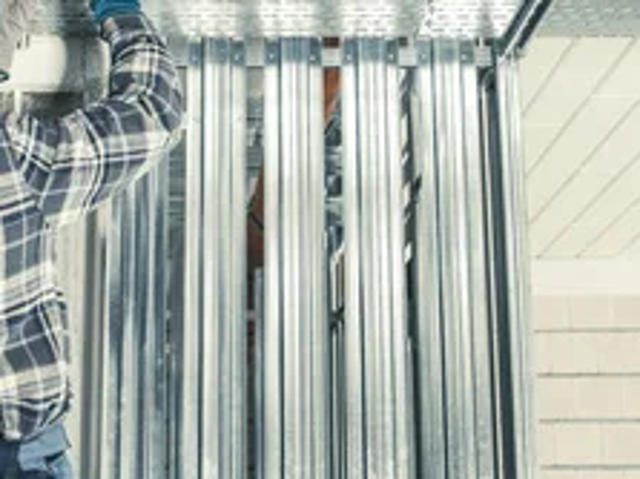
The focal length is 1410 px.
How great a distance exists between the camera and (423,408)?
150 inches

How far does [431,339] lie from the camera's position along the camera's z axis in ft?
12.6

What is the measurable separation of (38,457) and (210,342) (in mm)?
1097

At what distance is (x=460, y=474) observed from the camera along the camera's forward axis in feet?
12.2

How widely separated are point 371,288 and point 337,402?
2670mm

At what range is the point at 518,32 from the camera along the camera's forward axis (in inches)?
151

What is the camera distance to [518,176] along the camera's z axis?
3892 millimetres

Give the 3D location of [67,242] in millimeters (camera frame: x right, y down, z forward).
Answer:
(-727, 5, 4250)

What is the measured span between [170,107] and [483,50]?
1296 millimetres

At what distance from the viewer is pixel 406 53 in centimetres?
403

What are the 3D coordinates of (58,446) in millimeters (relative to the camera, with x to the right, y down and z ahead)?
(-496, 394, 2833)

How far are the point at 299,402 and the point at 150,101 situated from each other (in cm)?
112

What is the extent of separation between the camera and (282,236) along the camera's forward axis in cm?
388

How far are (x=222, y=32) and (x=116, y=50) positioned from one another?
936 mm

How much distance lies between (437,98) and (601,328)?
6.03 m

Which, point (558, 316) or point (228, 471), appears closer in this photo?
point (228, 471)

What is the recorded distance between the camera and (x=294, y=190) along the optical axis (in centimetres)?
389

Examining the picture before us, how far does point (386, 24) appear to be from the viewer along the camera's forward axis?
3.87 m

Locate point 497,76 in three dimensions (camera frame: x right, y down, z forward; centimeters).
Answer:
(51, -47, 399)
